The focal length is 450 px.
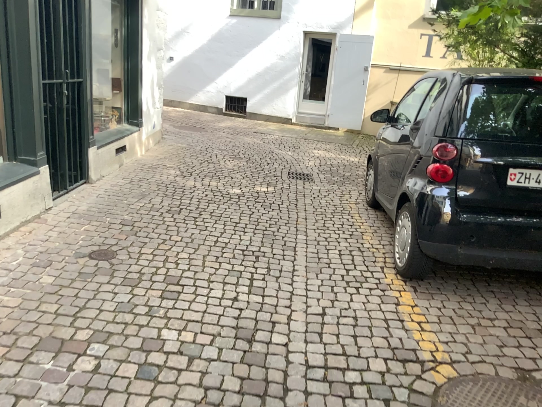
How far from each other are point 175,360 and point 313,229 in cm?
238

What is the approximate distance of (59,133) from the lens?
414 centimetres

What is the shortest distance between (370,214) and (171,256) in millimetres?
2398

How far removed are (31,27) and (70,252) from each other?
1766 millimetres

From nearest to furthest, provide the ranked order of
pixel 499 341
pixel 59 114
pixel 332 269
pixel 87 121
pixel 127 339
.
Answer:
pixel 127 339
pixel 499 341
pixel 332 269
pixel 59 114
pixel 87 121

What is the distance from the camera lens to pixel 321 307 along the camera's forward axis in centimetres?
285

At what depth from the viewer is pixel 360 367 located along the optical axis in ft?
7.47

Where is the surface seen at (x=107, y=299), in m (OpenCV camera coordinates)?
(-0.93, 0.56, 2.63)

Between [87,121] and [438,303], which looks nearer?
[438,303]

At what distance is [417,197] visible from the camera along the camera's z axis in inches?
125

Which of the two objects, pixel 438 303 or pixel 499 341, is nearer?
pixel 499 341

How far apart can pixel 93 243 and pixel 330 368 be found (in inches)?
79.9

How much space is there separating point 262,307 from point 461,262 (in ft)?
4.44

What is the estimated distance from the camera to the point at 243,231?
4.06m

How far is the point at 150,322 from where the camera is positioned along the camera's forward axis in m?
2.47

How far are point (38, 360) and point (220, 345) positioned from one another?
856 millimetres

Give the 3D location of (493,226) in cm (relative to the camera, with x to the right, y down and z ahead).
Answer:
(148, 15, 293)

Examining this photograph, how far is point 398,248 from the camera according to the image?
341cm

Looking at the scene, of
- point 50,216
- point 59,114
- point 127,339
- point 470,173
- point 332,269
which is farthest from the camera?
point 59,114

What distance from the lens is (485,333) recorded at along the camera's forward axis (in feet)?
8.74

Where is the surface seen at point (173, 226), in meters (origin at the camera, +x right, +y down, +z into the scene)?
(-0.81, 0.20, 3.93)

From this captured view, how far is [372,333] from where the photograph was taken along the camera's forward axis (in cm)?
260
